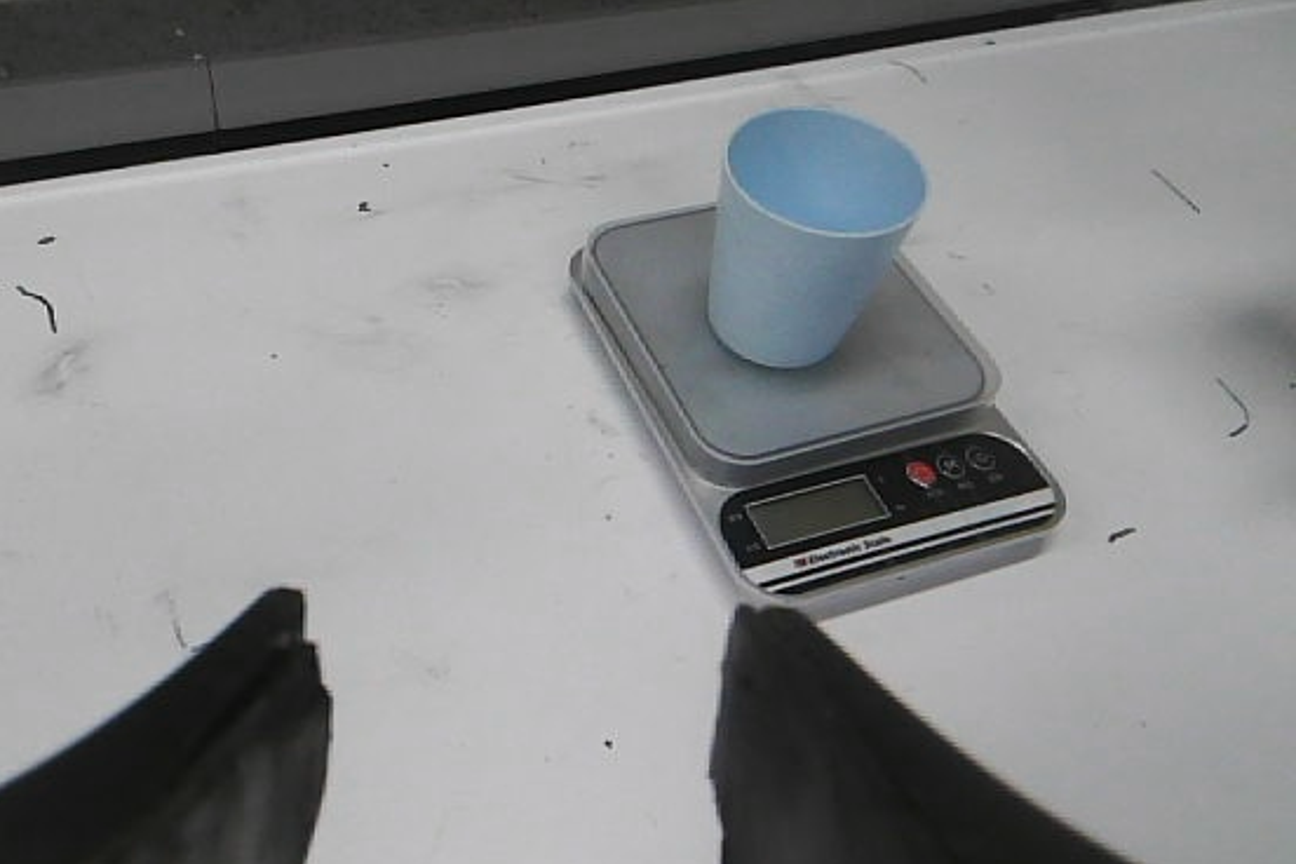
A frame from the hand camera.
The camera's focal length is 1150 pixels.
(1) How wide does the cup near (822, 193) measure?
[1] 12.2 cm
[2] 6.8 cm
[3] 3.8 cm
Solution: [2]
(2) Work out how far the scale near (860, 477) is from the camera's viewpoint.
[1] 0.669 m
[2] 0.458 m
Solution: [2]
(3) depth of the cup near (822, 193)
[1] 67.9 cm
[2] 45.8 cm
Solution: [2]
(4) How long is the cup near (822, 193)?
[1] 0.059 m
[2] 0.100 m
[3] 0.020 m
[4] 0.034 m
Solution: [2]
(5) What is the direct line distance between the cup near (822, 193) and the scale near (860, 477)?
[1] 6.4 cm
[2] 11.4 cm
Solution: [2]
